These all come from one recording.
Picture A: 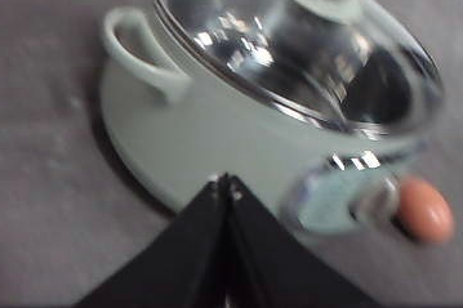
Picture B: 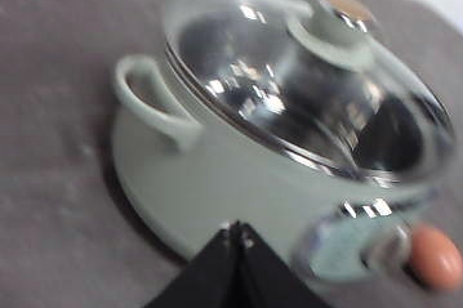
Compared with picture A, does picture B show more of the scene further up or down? Up
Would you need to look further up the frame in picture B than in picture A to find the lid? No
